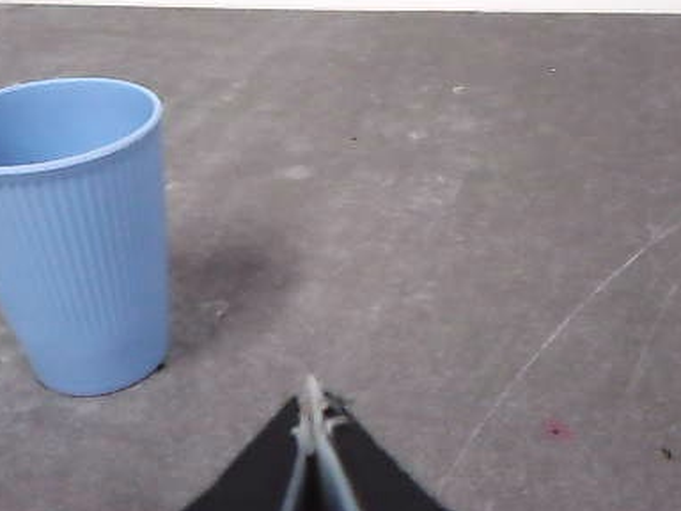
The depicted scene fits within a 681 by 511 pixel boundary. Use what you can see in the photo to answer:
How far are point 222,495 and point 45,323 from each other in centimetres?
21.9

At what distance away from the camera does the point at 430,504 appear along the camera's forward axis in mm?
94

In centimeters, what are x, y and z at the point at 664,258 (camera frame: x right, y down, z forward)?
(15.1, 0.1, 37.9)

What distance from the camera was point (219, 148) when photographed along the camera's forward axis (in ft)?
1.671

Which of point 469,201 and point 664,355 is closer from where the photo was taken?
point 664,355

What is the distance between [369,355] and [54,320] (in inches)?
4.92

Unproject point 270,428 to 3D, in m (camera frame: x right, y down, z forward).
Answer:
(-0.010, 0.025, 0.114)

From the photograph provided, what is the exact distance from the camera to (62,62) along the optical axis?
65.8 cm

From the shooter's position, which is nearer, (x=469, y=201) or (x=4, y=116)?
(x=4, y=116)

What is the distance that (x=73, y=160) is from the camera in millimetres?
253

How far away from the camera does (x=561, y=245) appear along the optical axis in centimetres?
39.4

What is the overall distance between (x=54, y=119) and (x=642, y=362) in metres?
0.252

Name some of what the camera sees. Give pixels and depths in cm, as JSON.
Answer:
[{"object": "pale curved scuff", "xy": [634, 259], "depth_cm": 37.9}]

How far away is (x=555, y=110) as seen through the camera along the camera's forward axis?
0.530m

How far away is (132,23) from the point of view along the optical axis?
0.746 meters

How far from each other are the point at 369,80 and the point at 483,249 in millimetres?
241

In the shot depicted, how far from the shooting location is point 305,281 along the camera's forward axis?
1.239 ft

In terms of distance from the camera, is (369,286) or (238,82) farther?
(238,82)
